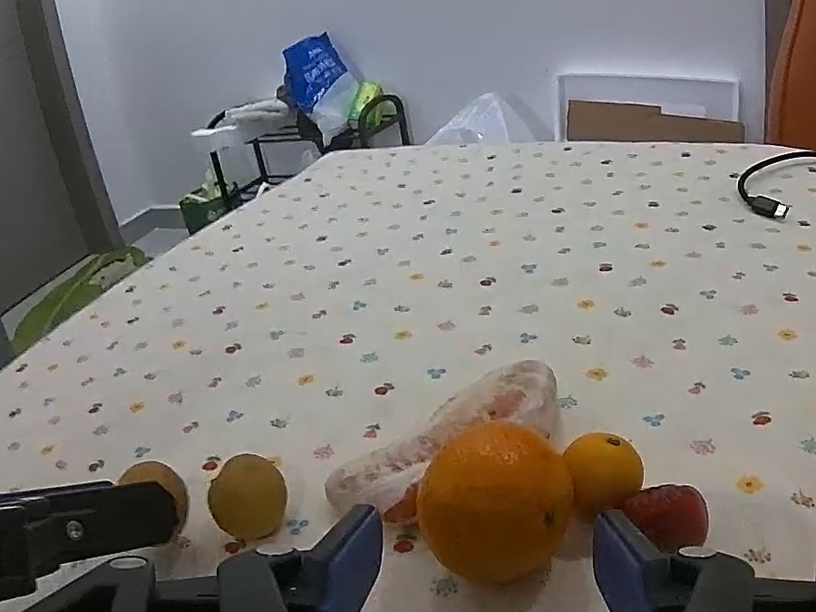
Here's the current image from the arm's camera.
The displacement taking the red fruit near (670, 514) to the small orange fruit near (493, 502), expressed in the camera's left/right, up/down and forward/back, is 4.7 cm left, 0.5 cm up and 0.4 cm back.
To reach the small orange fruit near (493, 502), the small yellow-green fruit near (247, 490) would have to move horizontally in the image, toward the right.
